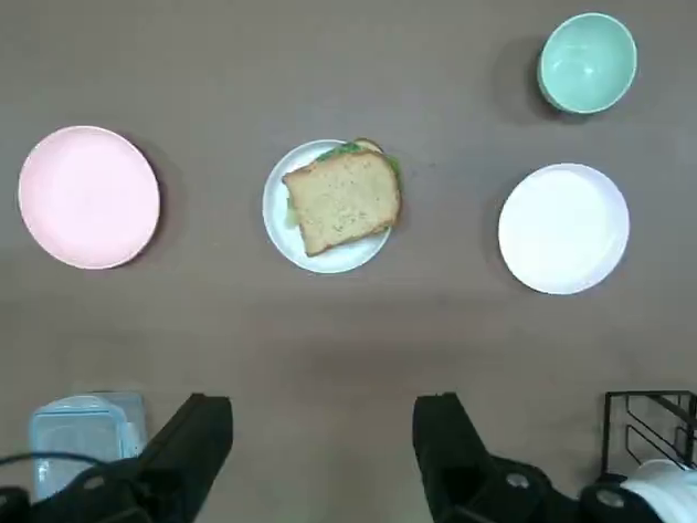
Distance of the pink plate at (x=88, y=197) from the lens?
620 mm
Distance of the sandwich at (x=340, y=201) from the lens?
543 mm
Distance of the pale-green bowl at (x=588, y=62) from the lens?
573 mm
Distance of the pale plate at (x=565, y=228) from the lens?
609 mm
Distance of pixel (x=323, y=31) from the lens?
592 mm
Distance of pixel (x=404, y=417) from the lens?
651 mm
